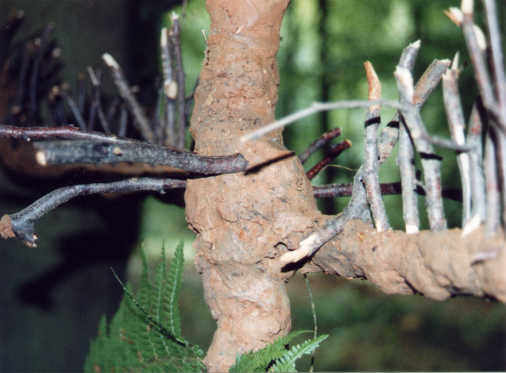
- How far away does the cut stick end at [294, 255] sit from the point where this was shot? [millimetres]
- About 550 millimetres from the camera.
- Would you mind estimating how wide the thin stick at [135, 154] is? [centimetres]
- Around 1.5 centimetres across.
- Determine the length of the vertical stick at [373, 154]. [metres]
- It's about 0.155 metres long.
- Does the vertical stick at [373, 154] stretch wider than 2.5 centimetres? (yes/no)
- No
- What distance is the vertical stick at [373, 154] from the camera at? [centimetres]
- It's 56.5 centimetres away.
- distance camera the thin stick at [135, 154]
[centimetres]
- The thin stick at [135, 154] sits about 52.5 centimetres away.
